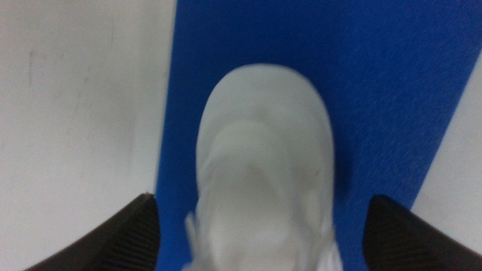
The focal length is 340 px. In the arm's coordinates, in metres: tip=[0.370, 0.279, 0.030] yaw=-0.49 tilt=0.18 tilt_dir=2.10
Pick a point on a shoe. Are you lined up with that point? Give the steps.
Shoe: at (263, 150)
Spot straight below the gripper: (257, 229)
Gap right in the picture ≈ 0.001 m
Gap up in the picture ≈ 0.026 m
Picture right, in the arm's axes = (cos(yaw), sin(yaw)) = (cos(-0.49), sin(-0.49)) = (0.882, -0.471)
Picture up, in the arm's axes = (-sin(yaw), cos(yaw)) = (0.471, 0.882)
Move = gap right · picture right + gap up · picture up = 0.001 · (0.882, -0.471) + 0.026 · (0.471, 0.882) = (0.013, 0.022) m
Target = tip + move = (0.370, 0.279) + (0.013, 0.022) = (0.383, 0.301) m
Length of the move = √(0.013² + 0.022²) = 0.026 m
Lined up (within 0.02 m)? 0.026 ≥ 0.02, so no
